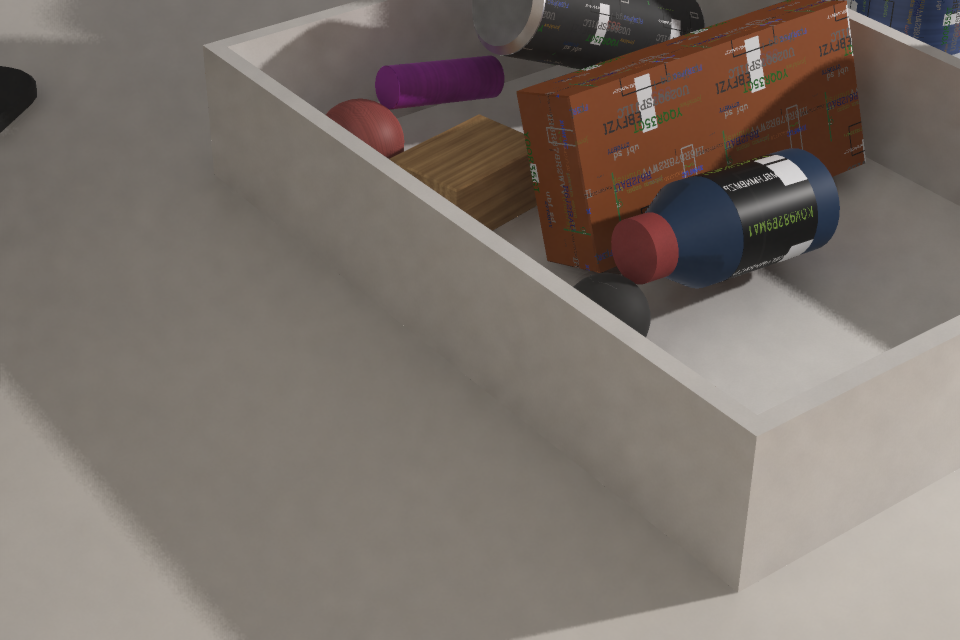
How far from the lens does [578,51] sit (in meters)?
0.909

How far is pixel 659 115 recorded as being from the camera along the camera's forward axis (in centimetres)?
82.6

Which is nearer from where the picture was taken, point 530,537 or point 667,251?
point 530,537

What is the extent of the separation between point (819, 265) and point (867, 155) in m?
0.118

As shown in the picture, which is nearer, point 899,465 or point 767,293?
point 899,465

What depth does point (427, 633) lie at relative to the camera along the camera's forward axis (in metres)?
0.645

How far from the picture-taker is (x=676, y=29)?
945mm

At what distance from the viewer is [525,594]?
0.663m

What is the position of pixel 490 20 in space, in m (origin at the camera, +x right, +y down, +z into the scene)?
(0.005, -0.154, 0.899)

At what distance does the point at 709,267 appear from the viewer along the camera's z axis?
2.555 feet

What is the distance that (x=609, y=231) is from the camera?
0.820 meters

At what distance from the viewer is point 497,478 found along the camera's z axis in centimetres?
72.0

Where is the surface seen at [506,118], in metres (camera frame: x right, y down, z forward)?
(0.015, -0.113, 0.978)

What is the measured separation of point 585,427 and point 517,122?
0.996 ft

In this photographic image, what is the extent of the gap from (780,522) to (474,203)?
26.4cm

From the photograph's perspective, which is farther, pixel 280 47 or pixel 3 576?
pixel 280 47

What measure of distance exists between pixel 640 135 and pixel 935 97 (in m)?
0.173

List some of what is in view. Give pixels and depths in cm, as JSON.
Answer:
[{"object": "bottle", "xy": [730, 221], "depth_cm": 77.5}, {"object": "box", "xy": [687, 118], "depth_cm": 83.6}]
